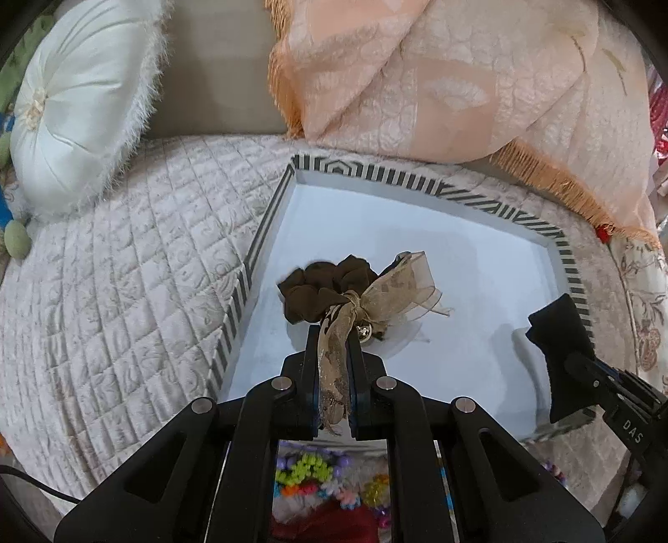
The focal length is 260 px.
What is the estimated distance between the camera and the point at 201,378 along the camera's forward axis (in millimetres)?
158

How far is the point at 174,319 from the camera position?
179mm

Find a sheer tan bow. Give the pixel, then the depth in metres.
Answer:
(394,291), 0.137 metres

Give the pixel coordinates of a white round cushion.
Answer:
(71,104)

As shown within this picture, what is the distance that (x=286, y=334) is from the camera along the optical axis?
6.99 inches

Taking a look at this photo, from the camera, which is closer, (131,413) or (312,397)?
(312,397)

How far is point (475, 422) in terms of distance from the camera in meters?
0.053

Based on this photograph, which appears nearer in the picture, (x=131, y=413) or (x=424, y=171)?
(x=131, y=413)

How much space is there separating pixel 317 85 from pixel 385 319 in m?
0.267

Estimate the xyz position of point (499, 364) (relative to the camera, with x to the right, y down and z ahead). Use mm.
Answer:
(142, 76, 173)

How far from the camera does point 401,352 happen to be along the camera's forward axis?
176 millimetres

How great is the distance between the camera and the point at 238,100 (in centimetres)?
29.7

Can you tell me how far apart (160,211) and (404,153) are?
0.967 feet

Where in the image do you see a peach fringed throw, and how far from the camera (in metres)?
(459, 82), 0.206 metres

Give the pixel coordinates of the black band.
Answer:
(559, 334)

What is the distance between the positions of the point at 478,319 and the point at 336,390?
14.5cm

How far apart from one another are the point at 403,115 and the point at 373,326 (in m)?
0.258

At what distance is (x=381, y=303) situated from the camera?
134mm

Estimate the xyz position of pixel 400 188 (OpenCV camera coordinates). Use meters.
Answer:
(0.068, -0.084, 0.236)

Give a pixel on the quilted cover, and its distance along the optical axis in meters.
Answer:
(125, 292), 0.184 meters

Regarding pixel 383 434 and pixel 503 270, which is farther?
pixel 503 270

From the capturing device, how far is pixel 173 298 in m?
0.188
